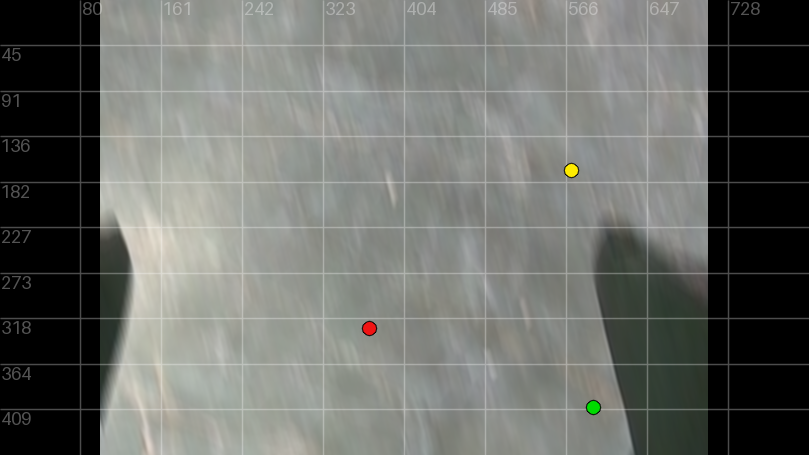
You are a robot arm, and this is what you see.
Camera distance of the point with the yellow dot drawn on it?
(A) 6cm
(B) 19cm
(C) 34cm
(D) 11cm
C

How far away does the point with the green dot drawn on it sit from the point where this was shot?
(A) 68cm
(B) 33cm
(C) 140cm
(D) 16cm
B

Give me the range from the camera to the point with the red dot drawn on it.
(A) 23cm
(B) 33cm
B

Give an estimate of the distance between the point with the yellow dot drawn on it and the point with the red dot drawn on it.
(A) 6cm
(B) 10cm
B

